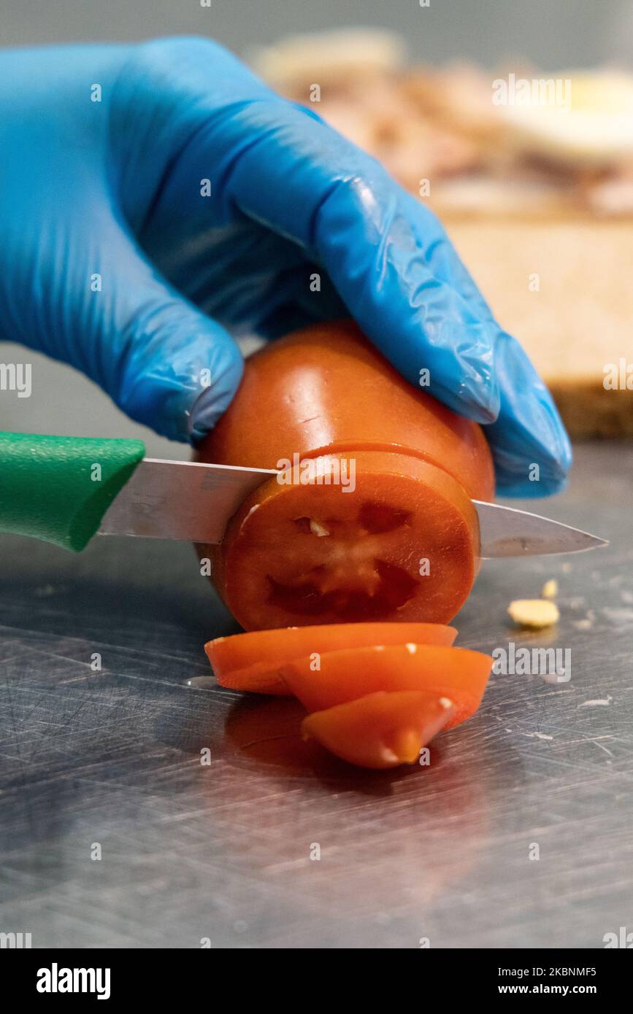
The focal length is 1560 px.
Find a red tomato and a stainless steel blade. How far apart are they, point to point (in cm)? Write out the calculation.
Red tomato: pixel (348, 523), depth ≈ 33.2 cm
Stainless steel blade: pixel (225, 490), depth ≈ 34.1 cm
Gap across the image ≈ 2.8 cm
Depth gap = 34.1 − 33.2 = 0.9 cm
Distance = √(gap across the image² + depth gap²) = √(2.8² + 0.9²) = 2.9 cm
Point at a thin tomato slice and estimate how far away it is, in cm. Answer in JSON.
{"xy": [302, 643], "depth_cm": 32.0}
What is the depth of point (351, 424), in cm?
33.1
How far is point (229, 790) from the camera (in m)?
0.318
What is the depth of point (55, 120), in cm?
41.2
